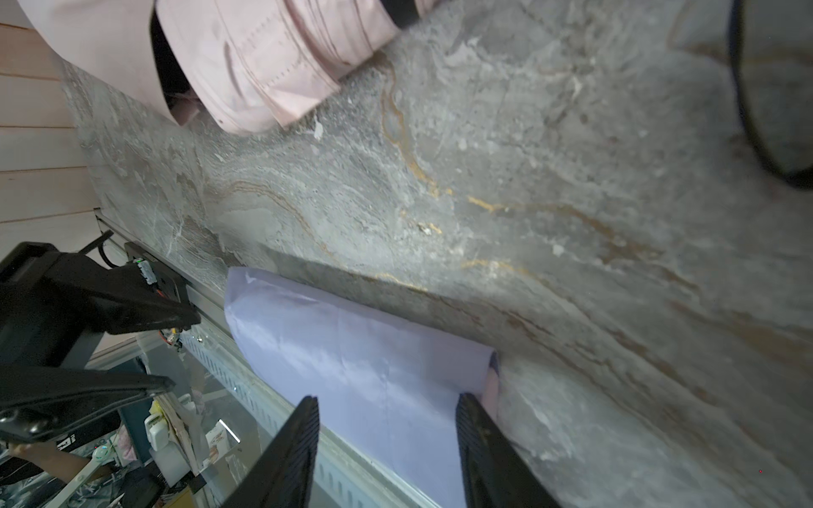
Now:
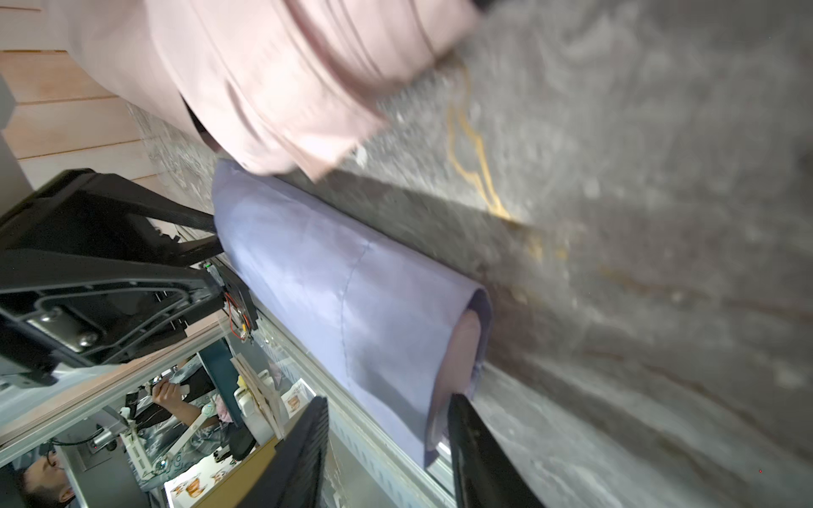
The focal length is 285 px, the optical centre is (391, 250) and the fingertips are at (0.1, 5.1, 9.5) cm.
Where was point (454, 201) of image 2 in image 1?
[385, 162]
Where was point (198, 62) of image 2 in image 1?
[203, 27]
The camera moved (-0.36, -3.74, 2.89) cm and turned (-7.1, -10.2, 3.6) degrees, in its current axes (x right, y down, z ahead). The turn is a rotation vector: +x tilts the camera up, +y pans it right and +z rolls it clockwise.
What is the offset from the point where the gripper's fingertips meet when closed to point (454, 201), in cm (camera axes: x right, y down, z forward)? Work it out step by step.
Match in image 1: (385, 162)
Lens distortion: small
Corrected for the turn = (385, 162) rotated by (7.1, 10.2, -3.6) degrees = (430, 119)
Shift in y = 119 − 201 = -82 px
Pixels from centre = 119 − 250 = -131 px
Depth = (focal length × move down − pixels from centre × move ahead) / shift = (285 × (-3.74) − (-131) × 2.89) / (-82) = (-1065.9 − (-378.59)) / (-82) = -687.31 / (-82) = 8.4 cm
Right of the camera = (x − centre x) × depth / focal length = (454 − 391) × 8.4 / 285 = 1.9 cm
Down from the camera = (y − centre y) × depth / focal length = (201 − 250) × 8.4 / 285 = -1.4 cm
Offset = (right, down, depth) − fingertips = (1.9, -1.4, 8.4) − (0.1, 5.1, 9.5) = (1.8, -6.5, -1.1) cm
Between the fingers? no
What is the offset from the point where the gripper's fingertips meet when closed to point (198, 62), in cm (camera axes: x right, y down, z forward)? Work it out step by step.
Match in image 1: (203, 27)
Lens distortion: small, but non-square pixels can throw off triangulation
Depth by eye ≈ 7.9 cm
Right of the camera ≈ -5.3 cm
Down from the camera ≈ -4.9 cm
Offset = (right, down, depth) − fingertips = (-5.3, -4.9, 7.9) − (0.1, 5.1, 9.5) = (-5.4, -10.0, -1.6) cm
Between the fingers? no
